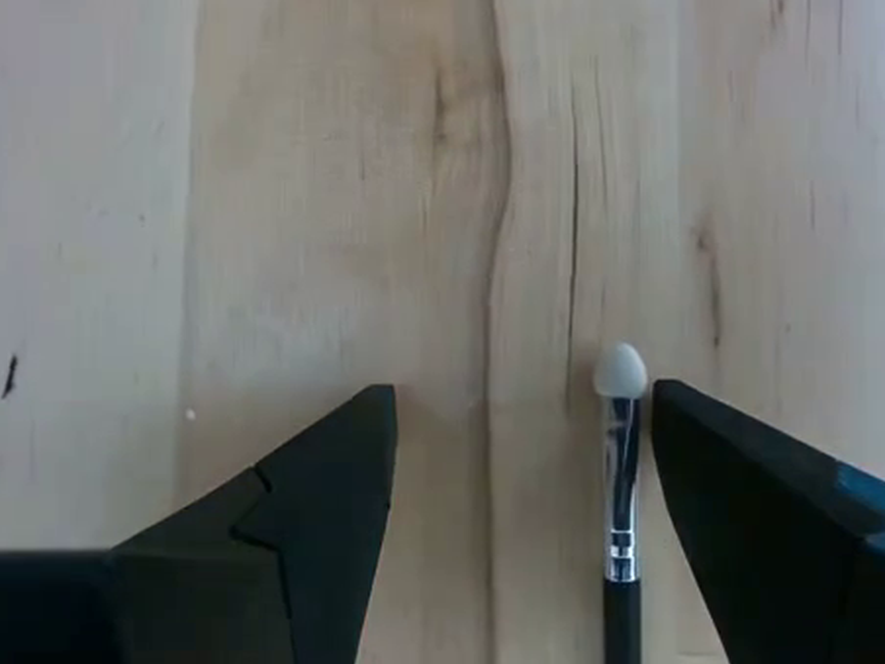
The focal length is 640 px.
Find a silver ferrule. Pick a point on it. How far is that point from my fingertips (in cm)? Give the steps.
Where the fingertips would meet: pixel (536, 417), depth ≈ 10.9 cm
Silver ferrule: pixel (619, 408), depth ≈ 11.0 cm
Forward = object depth - fingertip depth = 11.0 - 10.9 = 0.1 cm
Right of the fingertips ≈ 1.5 cm
Down from the fingertips ≈ -0.1 cm
Straight-line distance = √(forward² + right² + down²) = √(0.1² + 1.5² + (-0.1)²) = 1.5 cm
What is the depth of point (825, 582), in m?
0.065
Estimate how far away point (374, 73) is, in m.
0.115
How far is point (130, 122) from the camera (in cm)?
11.5
